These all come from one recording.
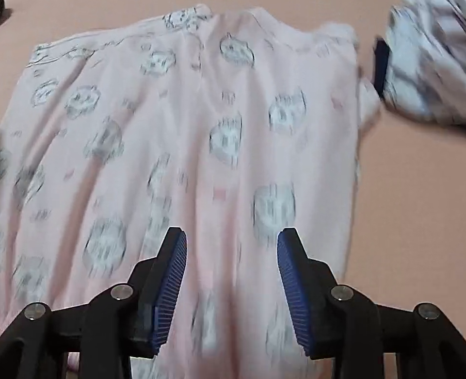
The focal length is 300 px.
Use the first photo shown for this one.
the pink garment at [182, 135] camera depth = 236mm
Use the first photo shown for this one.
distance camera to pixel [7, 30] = 411mm
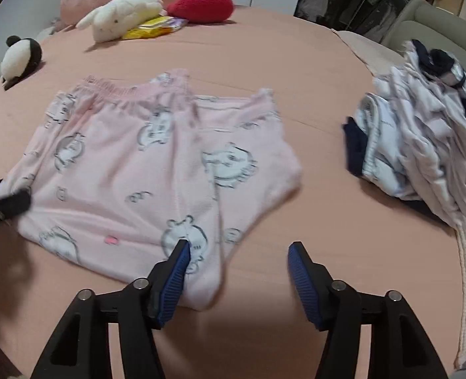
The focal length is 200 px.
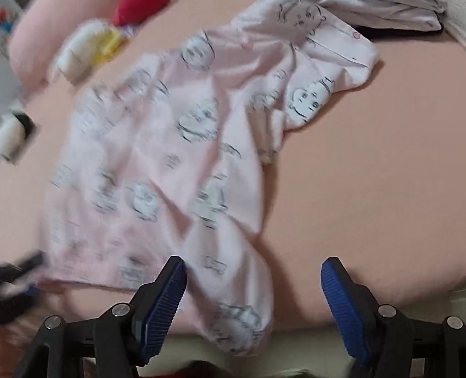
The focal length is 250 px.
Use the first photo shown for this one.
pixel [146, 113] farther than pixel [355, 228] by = 56mm
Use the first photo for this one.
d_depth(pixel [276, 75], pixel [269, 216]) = 58mm
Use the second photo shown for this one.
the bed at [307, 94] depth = 276mm
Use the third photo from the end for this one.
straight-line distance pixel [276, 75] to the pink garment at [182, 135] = 103mm
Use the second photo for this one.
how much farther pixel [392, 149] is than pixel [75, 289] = 63mm
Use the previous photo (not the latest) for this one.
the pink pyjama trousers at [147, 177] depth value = 130mm
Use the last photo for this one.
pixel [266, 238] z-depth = 150mm
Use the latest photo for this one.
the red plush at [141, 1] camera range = 533mm
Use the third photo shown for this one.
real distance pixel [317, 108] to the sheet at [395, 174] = 76mm
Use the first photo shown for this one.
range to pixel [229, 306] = 180mm
